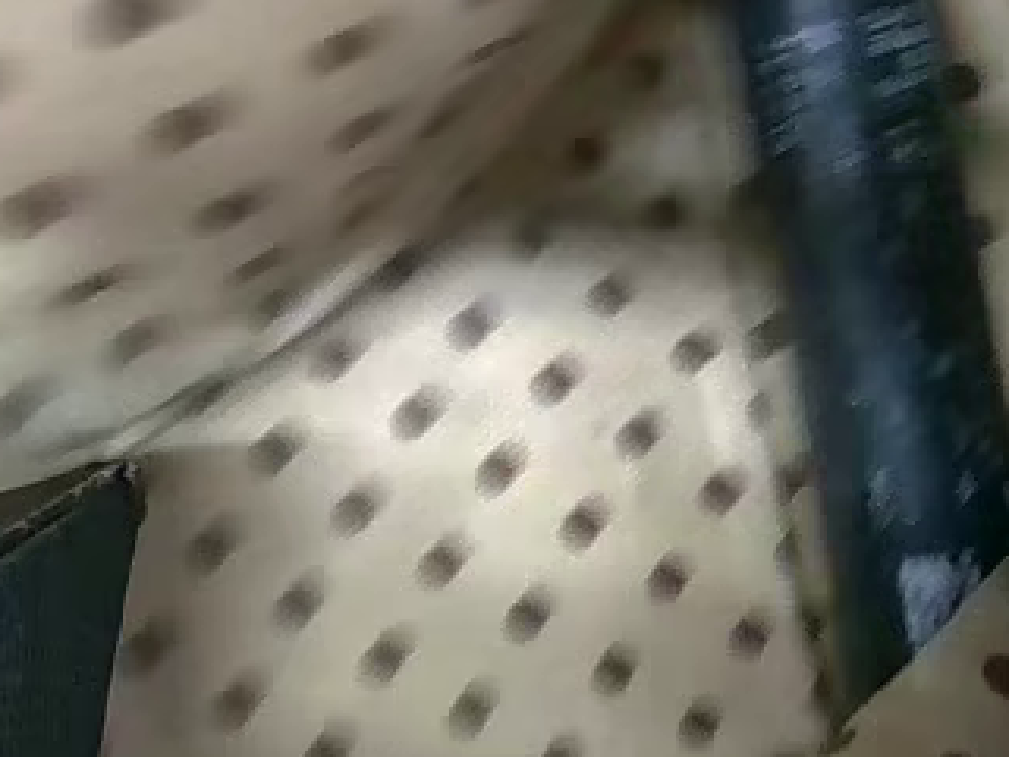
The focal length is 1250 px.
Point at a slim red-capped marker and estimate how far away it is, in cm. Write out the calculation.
Position in the image: (872, 265)
Endpoints: (759, 178), (958, 145)
Size in the image = sqrt((958 - 759)^2 + (178 - 145)^2) = 202 px
Actual size: about 1.5 cm
Distance = focal length * actual size / size in the image = 1250 * 1.5 / 202 = 9.3 cm
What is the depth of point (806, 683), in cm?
10.8
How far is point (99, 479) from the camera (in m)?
0.092
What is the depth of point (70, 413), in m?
0.097
